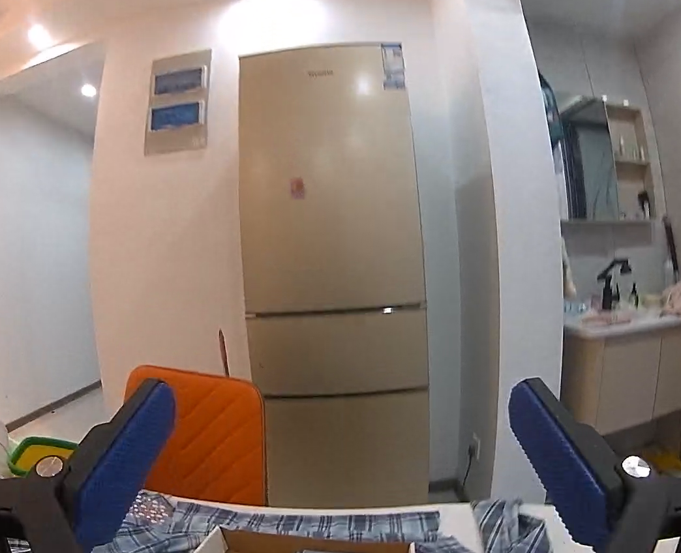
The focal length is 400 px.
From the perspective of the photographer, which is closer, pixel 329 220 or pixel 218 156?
pixel 329 220

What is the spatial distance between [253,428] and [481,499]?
1124 mm

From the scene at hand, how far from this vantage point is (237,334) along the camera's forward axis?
1.628 metres

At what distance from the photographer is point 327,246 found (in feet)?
3.637

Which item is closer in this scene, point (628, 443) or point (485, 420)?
point (485, 420)

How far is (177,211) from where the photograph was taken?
1.623 m

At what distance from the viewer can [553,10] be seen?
4.841 feet

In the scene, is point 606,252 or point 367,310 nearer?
point 367,310

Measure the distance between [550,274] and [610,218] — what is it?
0.742 meters

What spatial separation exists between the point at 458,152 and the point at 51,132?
3129 millimetres

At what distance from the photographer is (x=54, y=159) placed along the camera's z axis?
2.611 meters

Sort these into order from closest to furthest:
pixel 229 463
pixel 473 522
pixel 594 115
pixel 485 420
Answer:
pixel 473 522, pixel 229 463, pixel 485 420, pixel 594 115

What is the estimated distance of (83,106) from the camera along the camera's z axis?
7.926ft

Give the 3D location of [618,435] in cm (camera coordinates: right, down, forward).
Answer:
(141.0, 82.4, 156.5)

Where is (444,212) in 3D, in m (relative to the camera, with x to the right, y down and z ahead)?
(0.433, -0.266, 1.617)

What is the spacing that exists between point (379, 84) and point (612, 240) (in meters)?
1.324

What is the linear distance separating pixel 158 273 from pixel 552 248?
1.557 m

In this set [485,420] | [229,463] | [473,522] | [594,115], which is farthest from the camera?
[594,115]

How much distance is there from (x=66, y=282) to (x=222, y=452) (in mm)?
3080

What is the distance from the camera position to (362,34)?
159.2 centimetres

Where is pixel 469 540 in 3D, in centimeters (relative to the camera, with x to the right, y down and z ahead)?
(16.6, 34.4, 41.6)

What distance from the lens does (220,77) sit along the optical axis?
1603 mm

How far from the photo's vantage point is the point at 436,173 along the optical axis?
5.289 feet
